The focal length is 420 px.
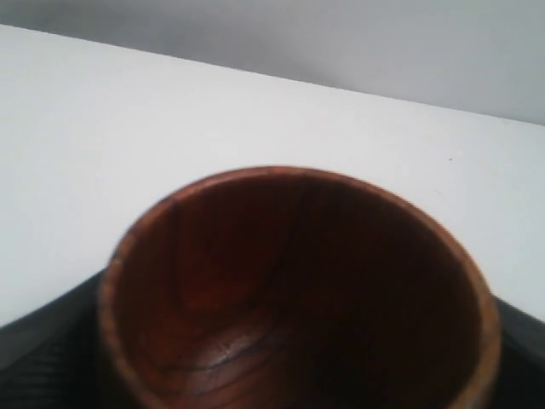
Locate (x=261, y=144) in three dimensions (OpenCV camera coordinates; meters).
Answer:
(-0.007, -0.030, 0.280)

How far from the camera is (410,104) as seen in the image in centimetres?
37.9

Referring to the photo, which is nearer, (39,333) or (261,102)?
(39,333)

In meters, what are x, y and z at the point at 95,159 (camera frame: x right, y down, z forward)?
(-0.098, -0.016, 0.237)

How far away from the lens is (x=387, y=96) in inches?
15.30

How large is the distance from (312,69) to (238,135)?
146mm

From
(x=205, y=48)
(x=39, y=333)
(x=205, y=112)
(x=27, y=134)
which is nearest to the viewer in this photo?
(x=39, y=333)

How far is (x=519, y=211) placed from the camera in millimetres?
267

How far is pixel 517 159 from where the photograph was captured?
0.323m

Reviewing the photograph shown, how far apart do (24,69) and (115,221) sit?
7.07 inches

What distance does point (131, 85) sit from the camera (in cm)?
31.6

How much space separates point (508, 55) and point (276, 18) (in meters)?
0.197

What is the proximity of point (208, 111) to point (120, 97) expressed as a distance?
6.1cm

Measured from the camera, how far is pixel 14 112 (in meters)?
0.260

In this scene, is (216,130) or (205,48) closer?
(216,130)

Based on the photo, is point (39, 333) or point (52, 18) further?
point (52, 18)

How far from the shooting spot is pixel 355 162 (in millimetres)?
282

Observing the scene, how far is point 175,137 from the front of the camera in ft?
0.883

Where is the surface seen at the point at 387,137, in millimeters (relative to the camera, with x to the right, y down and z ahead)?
(87, -39, 317)

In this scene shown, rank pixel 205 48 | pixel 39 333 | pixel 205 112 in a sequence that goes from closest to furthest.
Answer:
pixel 39 333 < pixel 205 112 < pixel 205 48

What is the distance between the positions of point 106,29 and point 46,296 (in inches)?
13.05

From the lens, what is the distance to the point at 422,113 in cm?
36.5

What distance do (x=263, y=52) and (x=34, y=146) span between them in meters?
0.228
